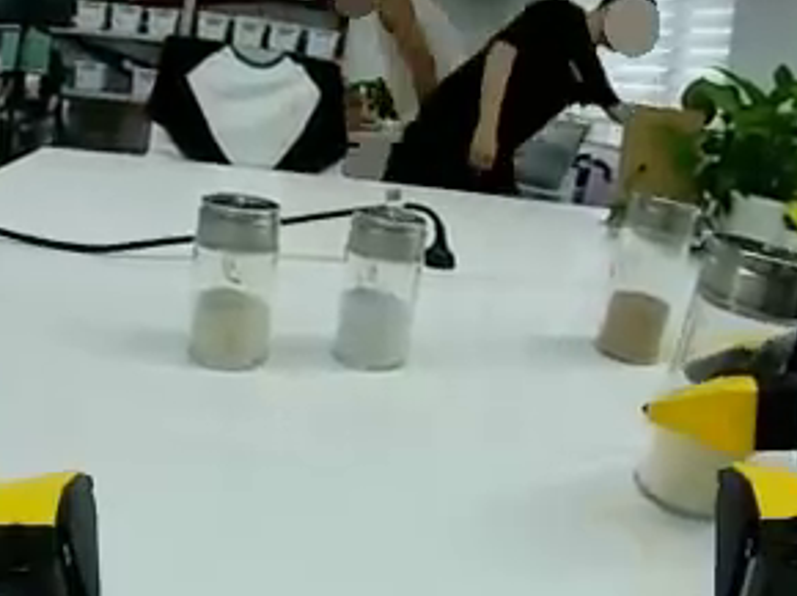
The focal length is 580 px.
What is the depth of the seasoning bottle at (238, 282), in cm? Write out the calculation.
Actual span ≈ 4.1 cm
Edges: (196, 279), (273, 285)
Span in the image = sqrt((273 - 196)^2 + (285 - 279)^2) = 77 px
Depth = focal length * actual span / span in the image = 580 * 4.1 / 77 = 30.9 cm
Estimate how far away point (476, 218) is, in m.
0.922
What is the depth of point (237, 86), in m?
1.220
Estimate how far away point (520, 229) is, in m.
0.880
